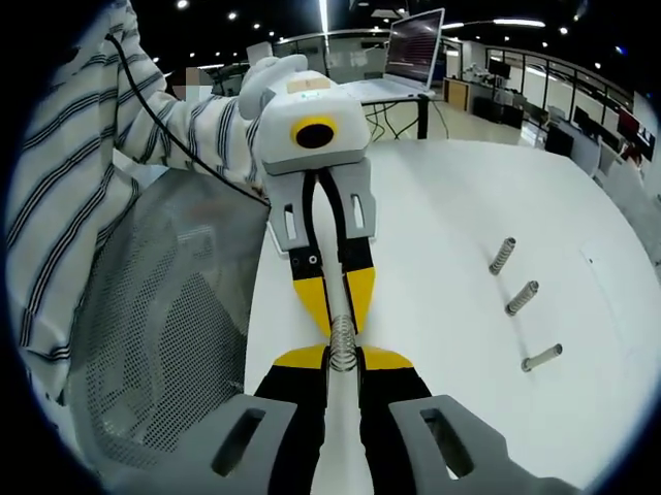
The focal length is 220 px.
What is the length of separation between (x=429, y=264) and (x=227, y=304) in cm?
27.0

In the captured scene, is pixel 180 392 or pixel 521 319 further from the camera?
pixel 521 319

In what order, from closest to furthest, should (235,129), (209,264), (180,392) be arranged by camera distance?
(180,392), (235,129), (209,264)

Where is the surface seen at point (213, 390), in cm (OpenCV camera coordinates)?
(-14.1, 15.5, 17.7)

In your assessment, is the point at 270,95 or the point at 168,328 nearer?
the point at 270,95

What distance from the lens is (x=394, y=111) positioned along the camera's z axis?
3.150 m

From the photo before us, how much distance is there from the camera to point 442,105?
3.672 meters

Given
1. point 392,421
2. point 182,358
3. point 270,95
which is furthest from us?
point 182,358

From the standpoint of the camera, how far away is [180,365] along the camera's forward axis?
0.160m

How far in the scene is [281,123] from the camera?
10.3cm

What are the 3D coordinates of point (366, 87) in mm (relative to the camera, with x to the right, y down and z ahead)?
(77, -477, 499)

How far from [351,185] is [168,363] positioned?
0.804 feet

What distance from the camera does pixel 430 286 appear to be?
0.786 ft

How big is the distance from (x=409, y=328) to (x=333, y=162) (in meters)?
0.176

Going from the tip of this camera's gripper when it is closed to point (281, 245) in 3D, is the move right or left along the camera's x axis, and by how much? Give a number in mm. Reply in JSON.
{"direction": "left", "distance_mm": 45}

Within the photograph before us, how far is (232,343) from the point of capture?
23.8cm

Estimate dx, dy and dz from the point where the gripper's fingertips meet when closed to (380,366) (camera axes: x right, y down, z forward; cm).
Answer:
(1.4, -1.2, -4.2)

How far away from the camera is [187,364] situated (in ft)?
0.552

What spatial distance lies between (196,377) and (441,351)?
260 millimetres

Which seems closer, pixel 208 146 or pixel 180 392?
pixel 180 392

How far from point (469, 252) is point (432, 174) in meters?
0.208

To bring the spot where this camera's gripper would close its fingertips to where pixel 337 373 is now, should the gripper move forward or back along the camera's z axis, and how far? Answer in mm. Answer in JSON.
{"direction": "forward", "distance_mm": 63}

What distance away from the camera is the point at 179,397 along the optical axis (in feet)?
0.446

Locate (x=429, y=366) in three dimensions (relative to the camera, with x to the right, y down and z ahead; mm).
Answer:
(88, 113, 180)

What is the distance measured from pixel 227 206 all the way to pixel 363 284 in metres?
0.266

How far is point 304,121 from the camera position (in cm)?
10.3

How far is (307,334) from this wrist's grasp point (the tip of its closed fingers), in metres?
0.106
